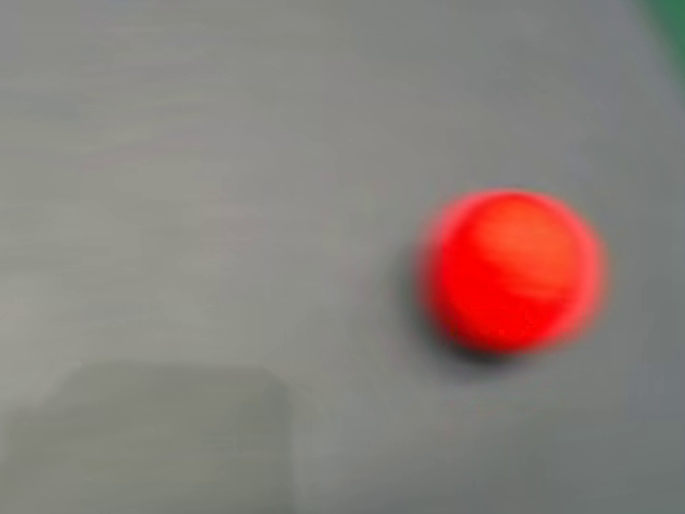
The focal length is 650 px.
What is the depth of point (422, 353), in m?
0.14
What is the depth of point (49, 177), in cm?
13.2
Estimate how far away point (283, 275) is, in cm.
13.7
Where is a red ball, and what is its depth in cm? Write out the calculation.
Location: (514, 266)
Opposite edges: (511, 191), (511, 353)
Span in the image = 353 - 191 = 162 px
True span ≈ 3.1 cm
Depth = focal length * true span / span in the image = 650 * 3.1 / 162 = 12.4 cm
